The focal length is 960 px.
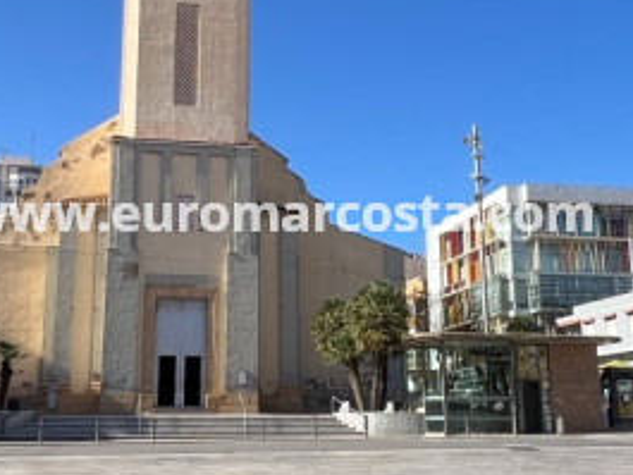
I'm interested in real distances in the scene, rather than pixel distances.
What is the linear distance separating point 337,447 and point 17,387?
58.7 ft

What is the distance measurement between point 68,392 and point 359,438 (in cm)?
1327

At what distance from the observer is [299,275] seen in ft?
144

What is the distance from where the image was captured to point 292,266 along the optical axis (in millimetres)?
43045

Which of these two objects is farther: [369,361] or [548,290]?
[548,290]

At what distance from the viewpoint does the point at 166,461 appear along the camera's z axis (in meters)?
20.9

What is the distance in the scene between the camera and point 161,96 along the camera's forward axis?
41541 millimetres

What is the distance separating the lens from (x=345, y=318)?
36047 millimetres

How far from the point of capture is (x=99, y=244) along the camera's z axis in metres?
41.1

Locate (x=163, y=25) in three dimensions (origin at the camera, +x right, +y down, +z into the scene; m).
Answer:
(-6.78, -9.42, 41.95)

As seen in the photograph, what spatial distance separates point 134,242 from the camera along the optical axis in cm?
4013

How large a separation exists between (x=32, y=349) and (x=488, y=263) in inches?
1619

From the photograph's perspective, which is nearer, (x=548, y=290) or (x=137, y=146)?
(x=137, y=146)

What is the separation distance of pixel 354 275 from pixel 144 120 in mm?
12317

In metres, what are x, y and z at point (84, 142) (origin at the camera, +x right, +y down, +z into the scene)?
(-11.14, -4.59, 45.48)

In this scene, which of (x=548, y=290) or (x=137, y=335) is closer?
(x=137, y=335)

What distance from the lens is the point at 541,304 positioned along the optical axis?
225 ft

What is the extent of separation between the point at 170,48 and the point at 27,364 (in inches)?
586

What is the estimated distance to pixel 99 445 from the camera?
2791 centimetres

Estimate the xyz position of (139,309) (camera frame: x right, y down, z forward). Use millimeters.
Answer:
(-7312, 2946, 39377)

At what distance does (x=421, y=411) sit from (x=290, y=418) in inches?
213
